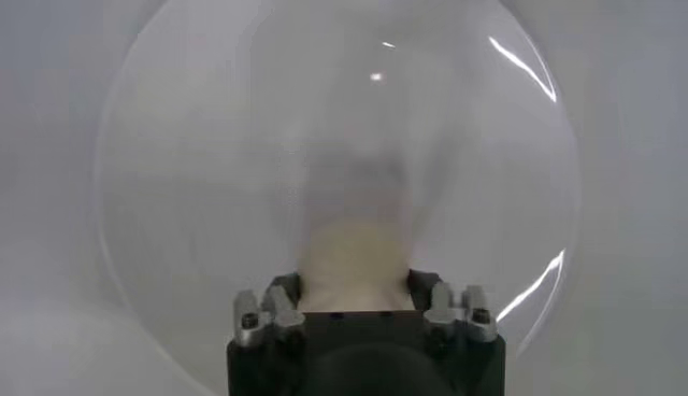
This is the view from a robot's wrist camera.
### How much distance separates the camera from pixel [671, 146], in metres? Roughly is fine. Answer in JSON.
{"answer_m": 0.30}

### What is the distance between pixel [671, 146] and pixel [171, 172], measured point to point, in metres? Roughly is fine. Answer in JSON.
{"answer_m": 0.39}

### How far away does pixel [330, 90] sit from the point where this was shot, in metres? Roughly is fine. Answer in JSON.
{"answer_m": 0.25}

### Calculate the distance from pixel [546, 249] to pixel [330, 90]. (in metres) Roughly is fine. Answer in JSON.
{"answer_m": 0.19}

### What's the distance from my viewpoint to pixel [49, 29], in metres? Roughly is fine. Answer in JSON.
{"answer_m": 0.23}

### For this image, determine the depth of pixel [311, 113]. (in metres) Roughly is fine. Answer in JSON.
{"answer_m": 0.25}

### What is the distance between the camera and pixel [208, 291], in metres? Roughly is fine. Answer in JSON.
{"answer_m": 0.23}

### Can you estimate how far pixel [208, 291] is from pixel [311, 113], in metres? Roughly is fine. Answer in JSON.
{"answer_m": 0.14}

